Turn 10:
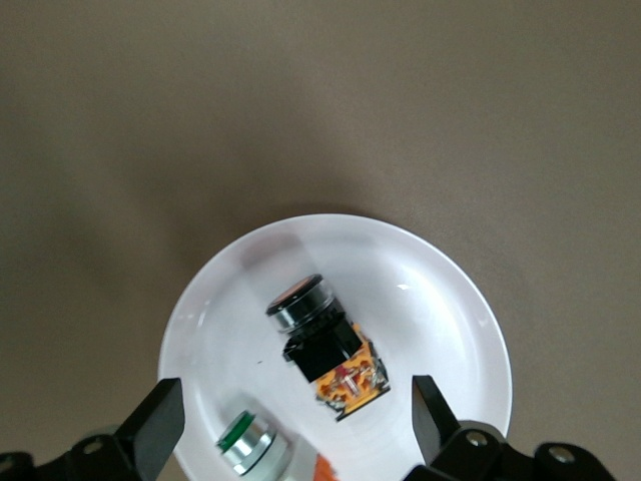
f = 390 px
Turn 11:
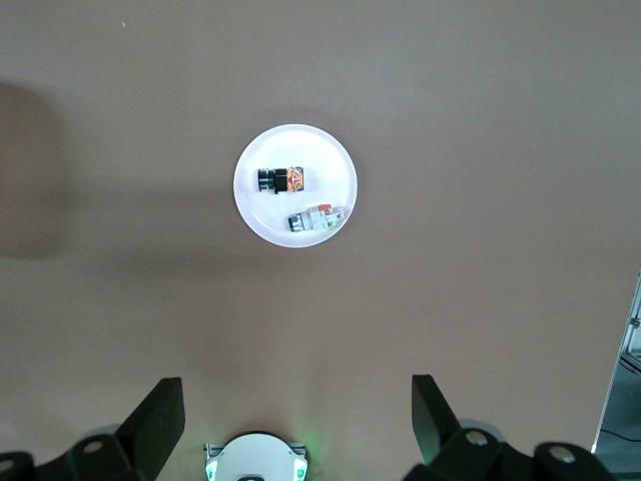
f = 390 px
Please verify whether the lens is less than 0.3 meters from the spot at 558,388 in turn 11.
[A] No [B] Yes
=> A
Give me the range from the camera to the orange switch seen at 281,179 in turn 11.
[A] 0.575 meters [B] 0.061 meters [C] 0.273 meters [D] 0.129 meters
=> A
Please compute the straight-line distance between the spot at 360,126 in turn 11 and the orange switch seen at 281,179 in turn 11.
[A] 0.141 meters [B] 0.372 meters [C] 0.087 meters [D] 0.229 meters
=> A
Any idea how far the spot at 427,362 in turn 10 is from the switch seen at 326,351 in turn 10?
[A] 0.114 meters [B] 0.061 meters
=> B
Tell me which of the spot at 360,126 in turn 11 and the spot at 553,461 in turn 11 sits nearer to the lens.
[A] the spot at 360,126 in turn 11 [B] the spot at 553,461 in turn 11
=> B
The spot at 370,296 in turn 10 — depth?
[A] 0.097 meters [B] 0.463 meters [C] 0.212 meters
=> C
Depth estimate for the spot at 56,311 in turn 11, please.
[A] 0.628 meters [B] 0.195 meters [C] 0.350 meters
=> A
